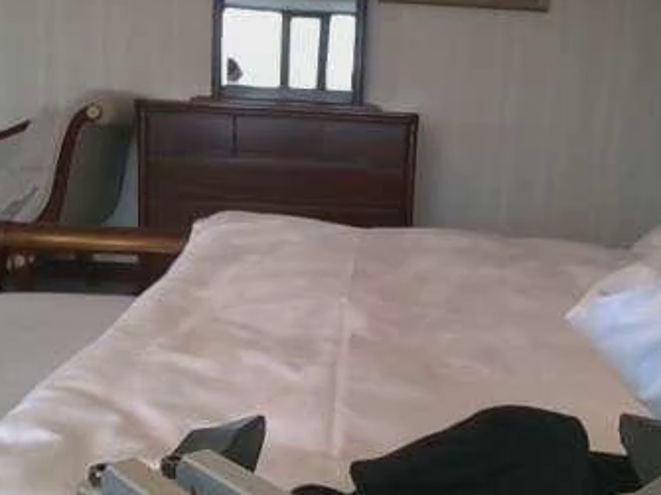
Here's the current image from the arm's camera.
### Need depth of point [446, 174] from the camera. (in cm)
About 372.6 cm

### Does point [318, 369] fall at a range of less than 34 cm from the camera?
No

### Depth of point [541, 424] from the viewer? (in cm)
About 45.9 cm

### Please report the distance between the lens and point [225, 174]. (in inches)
About 128.4 in

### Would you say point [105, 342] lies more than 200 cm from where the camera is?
No

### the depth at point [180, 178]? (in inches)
About 128.7 in

